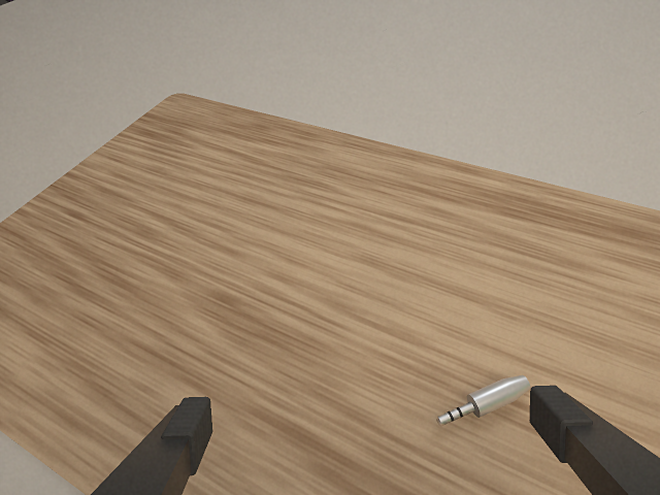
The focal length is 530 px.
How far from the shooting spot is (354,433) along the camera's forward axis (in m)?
0.188

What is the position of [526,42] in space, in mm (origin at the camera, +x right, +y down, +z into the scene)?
(135, -141, 366)

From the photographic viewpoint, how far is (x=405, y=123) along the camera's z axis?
1.038 ft

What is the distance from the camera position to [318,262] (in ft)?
0.808

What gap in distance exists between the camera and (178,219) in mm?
278

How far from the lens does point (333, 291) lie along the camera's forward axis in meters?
0.233

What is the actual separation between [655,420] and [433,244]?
10.8 centimetres

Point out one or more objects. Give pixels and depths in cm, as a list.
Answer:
- plug [488, 399]: 18.3 cm

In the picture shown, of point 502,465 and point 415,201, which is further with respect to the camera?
point 415,201

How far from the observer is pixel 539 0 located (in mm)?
408

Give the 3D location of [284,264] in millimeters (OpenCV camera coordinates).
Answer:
(-21, 8, 248)

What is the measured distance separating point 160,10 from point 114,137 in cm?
20.0

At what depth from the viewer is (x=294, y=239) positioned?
25.8cm

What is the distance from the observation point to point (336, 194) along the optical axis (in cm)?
27.8

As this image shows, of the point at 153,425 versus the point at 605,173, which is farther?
the point at 605,173

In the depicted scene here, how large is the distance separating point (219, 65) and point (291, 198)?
0.555 ft

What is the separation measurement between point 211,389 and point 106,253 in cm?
10.3

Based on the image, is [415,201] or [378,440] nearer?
[378,440]
